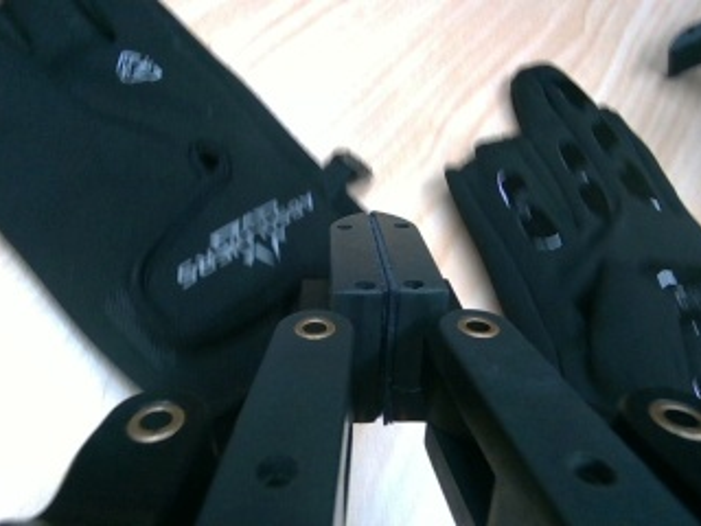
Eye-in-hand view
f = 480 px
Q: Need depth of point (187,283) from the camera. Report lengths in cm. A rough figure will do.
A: 13
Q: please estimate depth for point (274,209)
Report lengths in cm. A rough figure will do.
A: 15
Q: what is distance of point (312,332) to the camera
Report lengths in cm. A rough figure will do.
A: 8
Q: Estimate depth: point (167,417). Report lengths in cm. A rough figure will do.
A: 6
